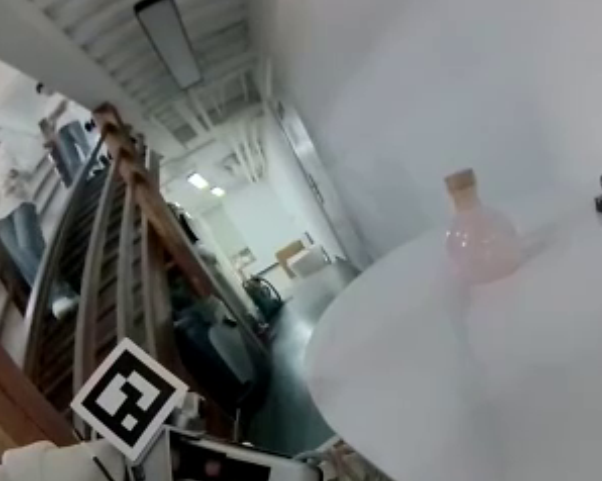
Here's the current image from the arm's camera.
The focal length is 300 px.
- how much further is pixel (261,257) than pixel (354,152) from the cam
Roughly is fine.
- 8 feet
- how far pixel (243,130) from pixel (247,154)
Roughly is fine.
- 1 foot
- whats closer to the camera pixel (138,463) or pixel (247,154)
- Pixel (138,463)
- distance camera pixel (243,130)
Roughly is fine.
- 14 feet
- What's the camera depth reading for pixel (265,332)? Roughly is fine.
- 10 feet
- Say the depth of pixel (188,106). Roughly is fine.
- 11 feet
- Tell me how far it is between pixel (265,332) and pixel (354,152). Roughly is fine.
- 6 feet
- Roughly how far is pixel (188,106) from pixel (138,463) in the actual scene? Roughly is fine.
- 12 feet
